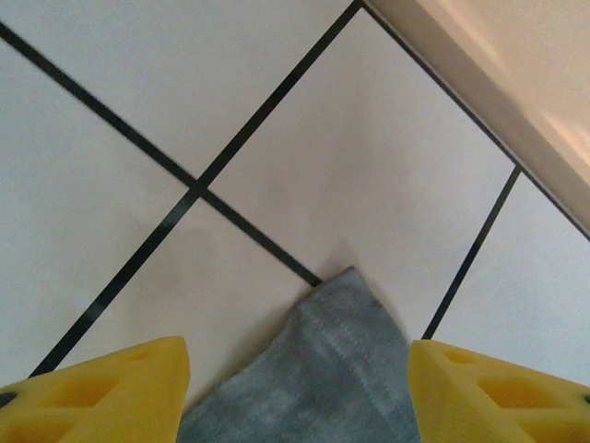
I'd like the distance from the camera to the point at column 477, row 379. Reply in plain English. From the lens, the point at column 477, row 379 is about 0.07m away.
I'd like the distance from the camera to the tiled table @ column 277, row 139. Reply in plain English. From the lens, the tiled table @ column 277, row 139 is about 0.13m away.
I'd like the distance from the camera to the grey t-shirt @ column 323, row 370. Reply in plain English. From the lens, the grey t-shirt @ column 323, row 370 is about 0.12m away.
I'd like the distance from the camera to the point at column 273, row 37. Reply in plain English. From the lens, the point at column 273, row 37 is about 0.13m away.
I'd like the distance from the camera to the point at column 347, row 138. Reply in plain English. From the lens, the point at column 347, row 138 is about 0.14m away.
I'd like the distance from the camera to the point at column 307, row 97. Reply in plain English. From the lens, the point at column 307, row 97 is about 0.13m away.
